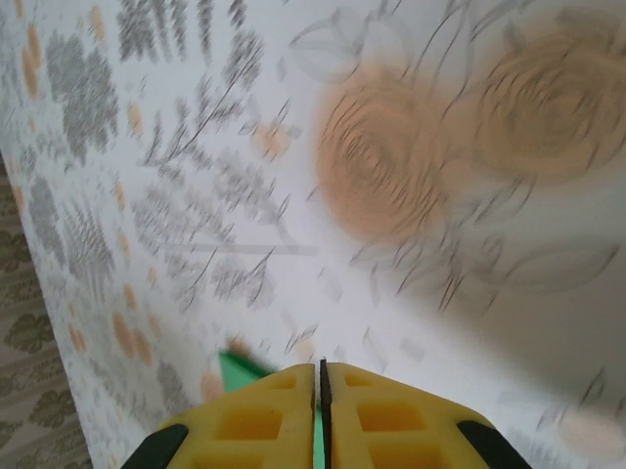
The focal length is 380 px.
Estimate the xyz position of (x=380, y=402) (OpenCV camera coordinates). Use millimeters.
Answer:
(12, 31, 70)

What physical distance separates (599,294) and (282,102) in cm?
9.7

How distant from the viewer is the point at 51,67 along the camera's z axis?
28.0 cm

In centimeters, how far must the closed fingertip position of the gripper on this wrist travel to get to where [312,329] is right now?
4.4

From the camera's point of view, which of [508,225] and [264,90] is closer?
[508,225]

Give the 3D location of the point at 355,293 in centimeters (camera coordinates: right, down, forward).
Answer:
(1.2, 1.8, 11.9)

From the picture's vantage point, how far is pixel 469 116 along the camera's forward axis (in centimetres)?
8.2

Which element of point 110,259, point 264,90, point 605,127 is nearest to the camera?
point 605,127

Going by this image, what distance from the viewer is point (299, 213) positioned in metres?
0.13

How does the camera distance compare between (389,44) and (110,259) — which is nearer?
(389,44)

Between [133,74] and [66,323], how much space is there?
42.4 cm

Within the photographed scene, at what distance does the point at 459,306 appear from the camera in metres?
0.10

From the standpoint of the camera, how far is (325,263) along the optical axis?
125mm

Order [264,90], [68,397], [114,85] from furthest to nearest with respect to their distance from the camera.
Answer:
1. [68,397]
2. [114,85]
3. [264,90]

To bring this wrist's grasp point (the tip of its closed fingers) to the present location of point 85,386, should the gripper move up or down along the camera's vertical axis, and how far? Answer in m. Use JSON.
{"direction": "down", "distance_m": 0.165}

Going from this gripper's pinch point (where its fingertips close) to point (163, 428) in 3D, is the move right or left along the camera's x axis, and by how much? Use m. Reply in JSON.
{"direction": "left", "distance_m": 0.026}

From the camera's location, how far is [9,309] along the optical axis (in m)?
0.61

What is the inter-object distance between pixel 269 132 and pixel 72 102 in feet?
0.70

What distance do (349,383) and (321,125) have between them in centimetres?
7.1

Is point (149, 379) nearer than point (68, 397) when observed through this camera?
Yes

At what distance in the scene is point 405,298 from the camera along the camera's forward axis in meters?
0.11

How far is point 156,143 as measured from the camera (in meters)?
0.19

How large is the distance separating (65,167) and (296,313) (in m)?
0.28

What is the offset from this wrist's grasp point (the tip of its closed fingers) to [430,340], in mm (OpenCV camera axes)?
(30, -7, 10)

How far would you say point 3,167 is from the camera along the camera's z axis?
1.964ft

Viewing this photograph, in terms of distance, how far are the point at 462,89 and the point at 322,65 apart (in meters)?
0.04

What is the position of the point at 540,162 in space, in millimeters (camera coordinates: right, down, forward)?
(44, -14, 75)
